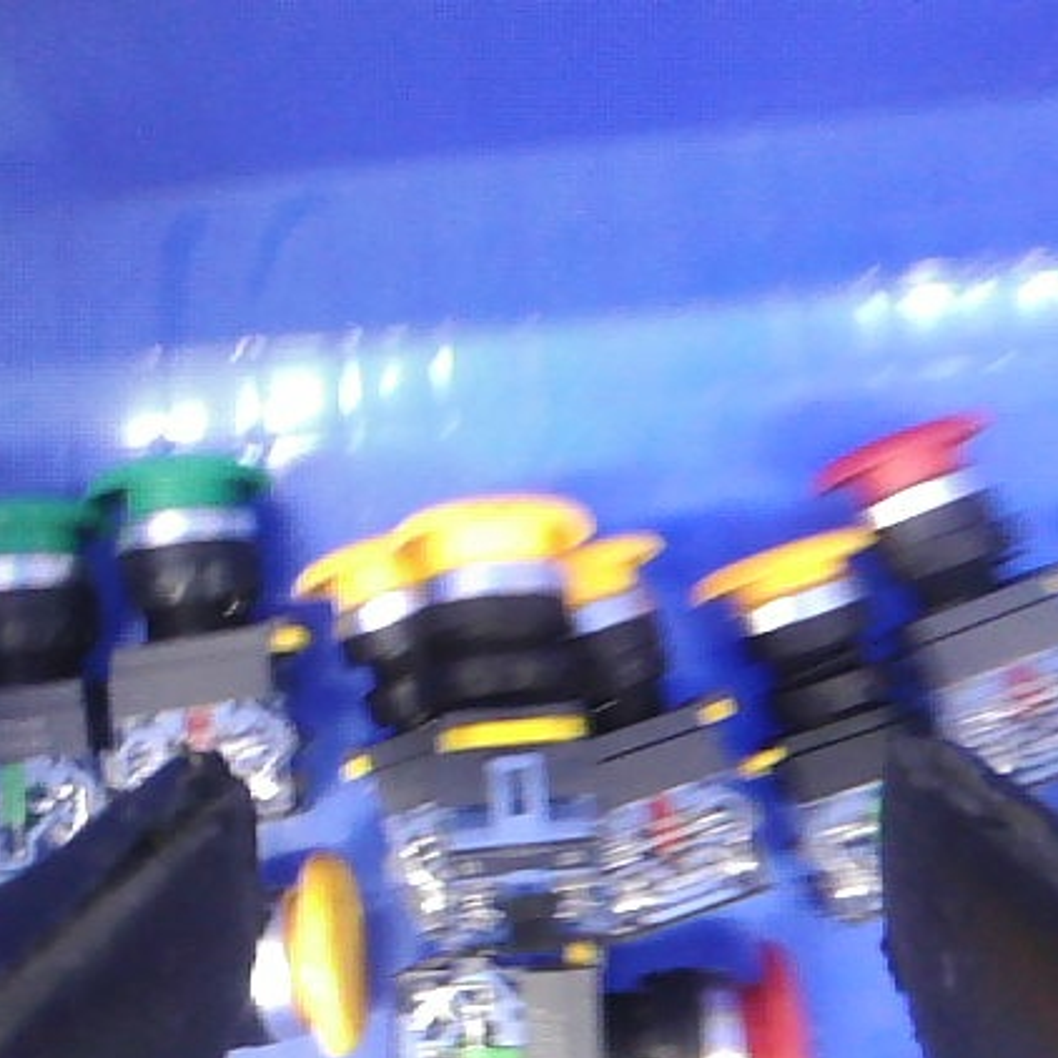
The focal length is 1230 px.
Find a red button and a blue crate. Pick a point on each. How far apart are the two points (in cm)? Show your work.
Red button: pixel (770, 1051), depth ≈ 22.9 cm
Blue crate: pixel (507, 327), depth ≈ 29.4 cm
Gap across the image ≈ 15.5 cm
Depth gap = 29.4 − 22.9 = 6.5 cm
Total distance = √(gap across the image² + depth gap²) = √(15.5² + 6.5²) = 16.8 cm
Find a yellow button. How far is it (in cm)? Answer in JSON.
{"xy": [327, 953], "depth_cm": 23.2}
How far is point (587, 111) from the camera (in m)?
0.290
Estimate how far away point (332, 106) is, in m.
0.277
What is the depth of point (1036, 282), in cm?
29.6
